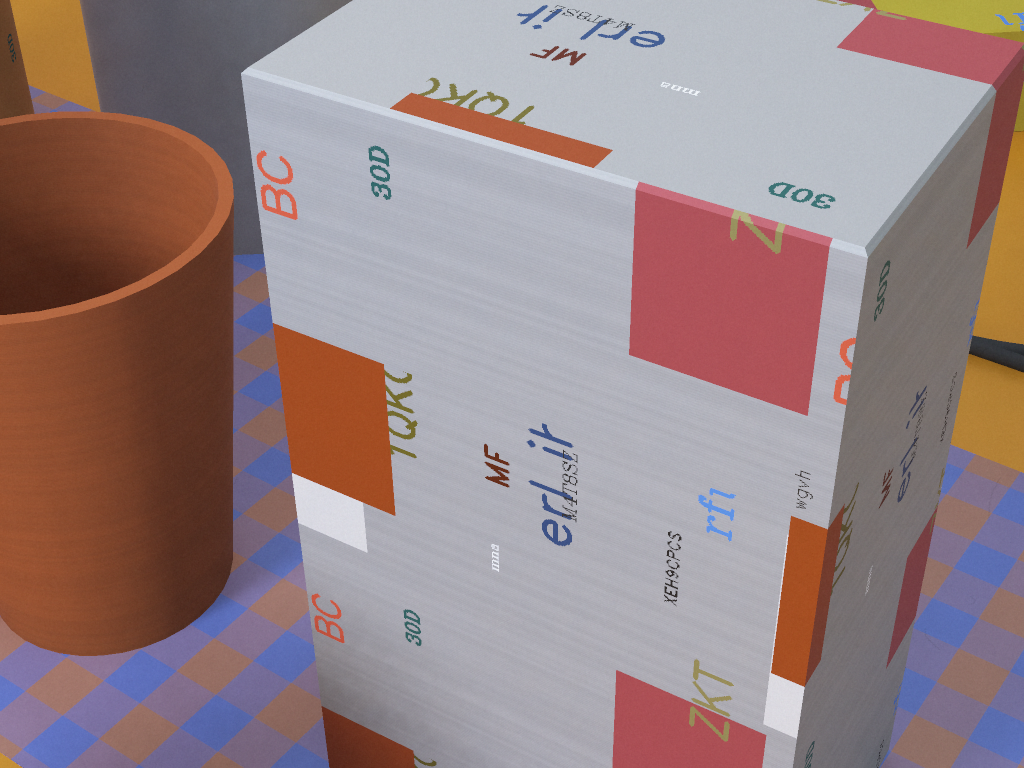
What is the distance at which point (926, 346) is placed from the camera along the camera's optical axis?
241mm

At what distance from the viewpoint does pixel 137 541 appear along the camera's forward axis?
1.113ft

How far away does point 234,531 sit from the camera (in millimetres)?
392

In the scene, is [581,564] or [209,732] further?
[209,732]

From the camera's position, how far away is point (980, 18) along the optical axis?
1.713ft

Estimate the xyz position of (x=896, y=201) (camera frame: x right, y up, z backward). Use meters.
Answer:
(0.048, 0.023, -0.203)

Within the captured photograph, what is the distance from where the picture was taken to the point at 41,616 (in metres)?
0.352

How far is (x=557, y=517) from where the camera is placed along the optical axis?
9.88 inches

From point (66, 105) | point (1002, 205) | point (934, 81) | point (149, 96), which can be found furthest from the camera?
point (66, 105)

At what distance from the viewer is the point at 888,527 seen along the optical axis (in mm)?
260

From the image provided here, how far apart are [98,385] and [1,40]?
243mm

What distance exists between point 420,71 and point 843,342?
0.074 m

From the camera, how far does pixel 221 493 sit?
35.7cm

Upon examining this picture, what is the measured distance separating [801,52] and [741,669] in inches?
3.66

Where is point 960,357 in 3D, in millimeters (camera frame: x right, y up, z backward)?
(74, 4, -267)

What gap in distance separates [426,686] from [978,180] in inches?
5.25

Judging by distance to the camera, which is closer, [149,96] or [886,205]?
[886,205]

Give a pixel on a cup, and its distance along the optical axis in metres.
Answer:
(113,380), 0.307 metres
